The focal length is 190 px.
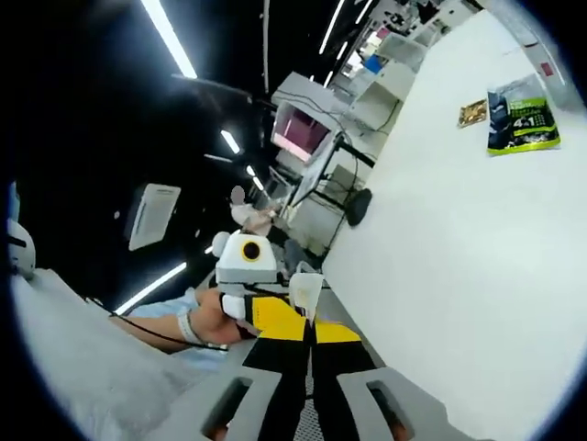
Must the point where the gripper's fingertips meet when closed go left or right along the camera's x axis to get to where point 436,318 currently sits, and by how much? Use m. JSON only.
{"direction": "right", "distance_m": 0.115}

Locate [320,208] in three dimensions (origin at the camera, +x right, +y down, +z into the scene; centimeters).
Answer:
(13.4, -21.3, 181.9)

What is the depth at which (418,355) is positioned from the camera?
136 mm

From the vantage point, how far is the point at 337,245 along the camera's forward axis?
0.492 metres

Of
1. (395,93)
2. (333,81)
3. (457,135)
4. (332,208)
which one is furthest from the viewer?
(333,81)

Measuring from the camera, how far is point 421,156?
303 millimetres

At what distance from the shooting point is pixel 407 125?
41.6 cm

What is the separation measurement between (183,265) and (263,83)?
456.5 cm

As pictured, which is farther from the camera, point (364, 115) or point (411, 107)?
point (364, 115)

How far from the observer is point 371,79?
2159 mm

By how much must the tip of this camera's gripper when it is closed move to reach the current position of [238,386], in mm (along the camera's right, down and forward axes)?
(-34, -5, -82)

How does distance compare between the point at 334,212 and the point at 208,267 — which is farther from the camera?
the point at 208,267

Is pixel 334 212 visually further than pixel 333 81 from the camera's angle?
No

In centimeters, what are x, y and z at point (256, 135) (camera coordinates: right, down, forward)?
(-23.4, -44.5, 80.9)

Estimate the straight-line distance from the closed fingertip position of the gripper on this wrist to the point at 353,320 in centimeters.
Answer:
17.9

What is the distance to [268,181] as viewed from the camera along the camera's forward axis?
5499 mm

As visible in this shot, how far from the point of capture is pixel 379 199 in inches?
15.54

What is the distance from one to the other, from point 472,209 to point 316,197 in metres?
1.660

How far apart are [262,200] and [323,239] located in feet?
13.526

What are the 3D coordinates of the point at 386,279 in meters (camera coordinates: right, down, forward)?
(0.113, 0.069, 0.252)

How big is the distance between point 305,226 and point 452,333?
174.5 centimetres

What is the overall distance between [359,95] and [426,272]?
353.4 cm

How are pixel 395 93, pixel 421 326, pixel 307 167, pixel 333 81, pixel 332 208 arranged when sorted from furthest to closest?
pixel 333 81, pixel 395 93, pixel 332 208, pixel 307 167, pixel 421 326

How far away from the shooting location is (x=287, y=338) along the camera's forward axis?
0.077 m

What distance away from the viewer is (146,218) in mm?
1864

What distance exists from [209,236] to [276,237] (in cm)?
316.6

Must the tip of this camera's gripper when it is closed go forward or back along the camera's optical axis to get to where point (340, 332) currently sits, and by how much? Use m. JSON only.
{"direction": "back", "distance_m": 0.040}
